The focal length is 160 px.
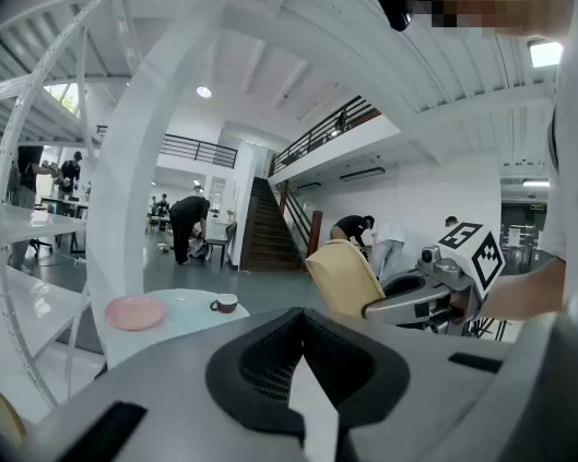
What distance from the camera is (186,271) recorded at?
2191mm

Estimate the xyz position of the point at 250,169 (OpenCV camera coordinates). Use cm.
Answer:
(-65.1, -102.6, 265.9)

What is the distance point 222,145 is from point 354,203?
4863mm

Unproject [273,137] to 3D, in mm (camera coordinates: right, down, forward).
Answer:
(-628, -3615, 5839)

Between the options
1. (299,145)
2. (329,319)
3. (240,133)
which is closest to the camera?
(329,319)

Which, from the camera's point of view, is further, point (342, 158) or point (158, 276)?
point (342, 158)

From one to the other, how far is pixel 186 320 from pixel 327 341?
74.6 cm

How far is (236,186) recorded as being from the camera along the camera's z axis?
3340 mm

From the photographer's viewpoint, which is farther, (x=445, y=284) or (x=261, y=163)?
(x=261, y=163)

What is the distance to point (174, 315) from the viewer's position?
59.5 centimetres

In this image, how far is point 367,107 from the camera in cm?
238.6

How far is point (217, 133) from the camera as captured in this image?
5102 mm

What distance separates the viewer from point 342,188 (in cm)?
396.9

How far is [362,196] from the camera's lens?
3484mm

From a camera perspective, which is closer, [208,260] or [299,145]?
[208,260]

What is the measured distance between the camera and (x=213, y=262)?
2865mm

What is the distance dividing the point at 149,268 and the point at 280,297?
1892mm

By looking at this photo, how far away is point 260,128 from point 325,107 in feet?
7.981

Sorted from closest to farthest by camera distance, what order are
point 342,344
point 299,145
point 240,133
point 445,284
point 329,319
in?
point 342,344 < point 329,319 < point 445,284 < point 299,145 < point 240,133

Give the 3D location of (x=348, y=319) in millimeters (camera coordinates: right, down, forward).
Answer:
(35, 53, 89)

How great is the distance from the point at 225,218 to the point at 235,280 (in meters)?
1.424

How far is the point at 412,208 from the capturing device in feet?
8.371

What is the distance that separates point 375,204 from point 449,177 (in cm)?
153.1
